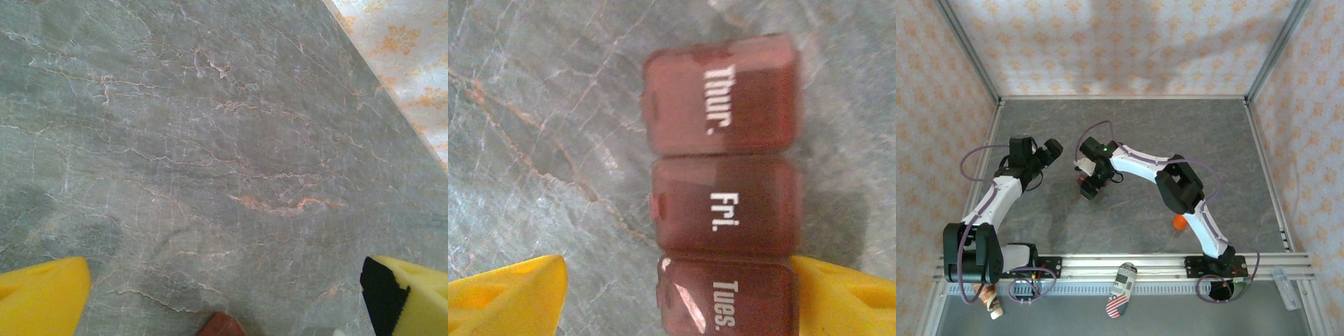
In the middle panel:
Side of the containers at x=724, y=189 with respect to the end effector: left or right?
right
